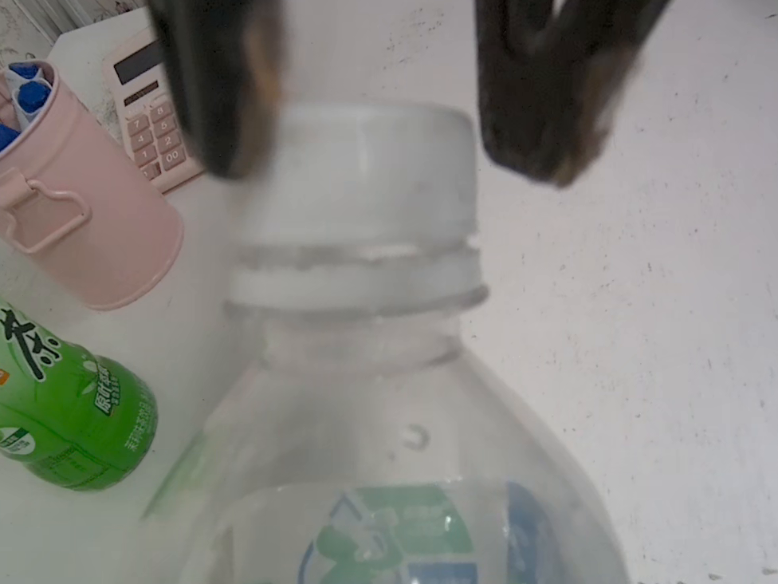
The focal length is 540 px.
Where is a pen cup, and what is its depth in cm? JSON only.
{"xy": [59, 195], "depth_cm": 30.0}
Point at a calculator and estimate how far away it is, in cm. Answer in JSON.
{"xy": [133, 65], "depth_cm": 46.7}
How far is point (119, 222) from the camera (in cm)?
33.5
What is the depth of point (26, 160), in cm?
28.4
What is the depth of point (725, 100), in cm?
30.2
